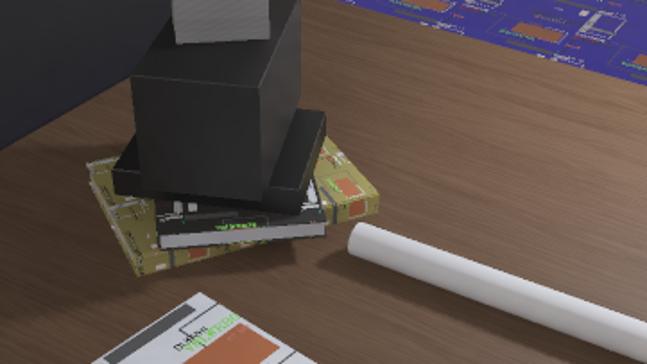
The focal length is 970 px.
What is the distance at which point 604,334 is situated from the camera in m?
0.618

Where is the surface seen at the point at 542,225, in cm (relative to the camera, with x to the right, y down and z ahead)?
(16.9, 3.3, 74.9)

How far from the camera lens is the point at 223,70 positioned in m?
0.640

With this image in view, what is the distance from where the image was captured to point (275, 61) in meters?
0.668

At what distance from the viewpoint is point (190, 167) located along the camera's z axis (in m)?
0.664

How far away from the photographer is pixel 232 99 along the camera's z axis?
0.630 metres

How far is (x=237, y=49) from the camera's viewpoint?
66.6 cm

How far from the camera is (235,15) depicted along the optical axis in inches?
26.20

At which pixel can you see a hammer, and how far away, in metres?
(603, 329), 0.619 metres

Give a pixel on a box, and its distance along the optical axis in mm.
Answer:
(217, 108), 635 mm

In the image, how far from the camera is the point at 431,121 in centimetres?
88.0
